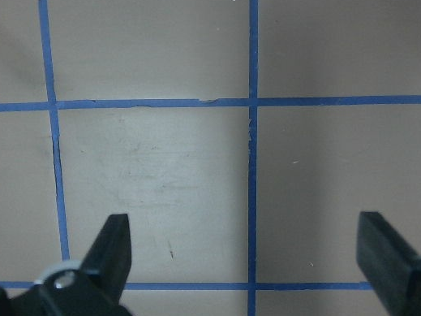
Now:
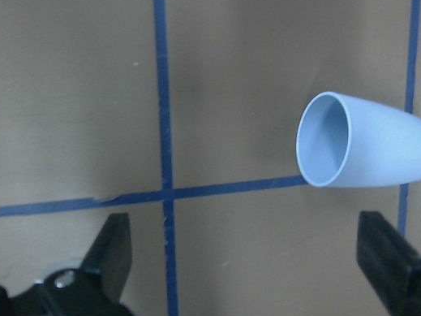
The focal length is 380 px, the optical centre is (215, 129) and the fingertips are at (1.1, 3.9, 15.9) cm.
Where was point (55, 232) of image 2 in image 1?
[170, 122]
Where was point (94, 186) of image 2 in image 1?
[199, 90]
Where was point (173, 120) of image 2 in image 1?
[260, 45]
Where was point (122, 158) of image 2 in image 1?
[221, 71]
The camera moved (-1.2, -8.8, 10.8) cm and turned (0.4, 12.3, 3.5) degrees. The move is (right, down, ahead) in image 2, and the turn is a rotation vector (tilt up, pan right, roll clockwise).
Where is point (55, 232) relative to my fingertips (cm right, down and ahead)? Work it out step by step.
In image 1: (170, 122)
Lens distortion: small
With the camera's turn undone = (170, 122) rotated by (-0.4, -12.3, -3.5) degrees = (84, 130)
Parallax in y = 130 - 232 = -102 px
Pixels from centre = 130 - 129 = 1 px
Depth = (focal length * move down - pixels from centre * move ahead) / parallax = (380 * (-8.8) - 1 * 10.8) / (-102) = (-3344 - 10.8) / (-102) = -3354.8 / (-102) = 32.9 cm
Right of the camera = (x - centre x) * depth / focal length = (55 - 215) * 32.9 / 380 = -13.9 cm
Down from the camera = (y - centre y) * depth / focal length = (232 - 129) * 32.9 / 380 = 8.9 cm
Offset = (right, down, depth) - fingertips = (-13.9, 8.9, 32.9) - (1.1, 3.9, 15.9) = (-15.0, 5.0, 17.0) cm
Between the fingers? no
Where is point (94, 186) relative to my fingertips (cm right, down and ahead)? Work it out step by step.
In image 1: (199, 90)
Lens distortion: small
With the camera's turn undone = (199, 90) rotated by (-0.4, -12.3, -3.5) degrees = (113, 95)
Parallax in y = 95 - 186 = -91 px
Pixels from centre = 95 - 129 = -34 px
Depth = (focal length * move down - pixels from centre * move ahead) / parallax = (380 * (-8.8) - (-34) * 10.8) / (-91) = (-3344 - (-367.2)) / (-91) = -2976.8 / (-91) = 32.7 cm
Right of the camera = (x - centre x) * depth / focal length = (94 - 215) * 32.7 / 380 = -10.4 cm
Down from the camera = (y - centre y) * depth / focal length = (186 - 129) * 32.7 / 380 = 4.9 cm
Offset = (right, down, depth) - fingertips = (-10.4, 4.9, 32.7) - (1.1, 3.9, 15.9) = (-11.5, 1.0, 16.8) cm
Between the fingers? no
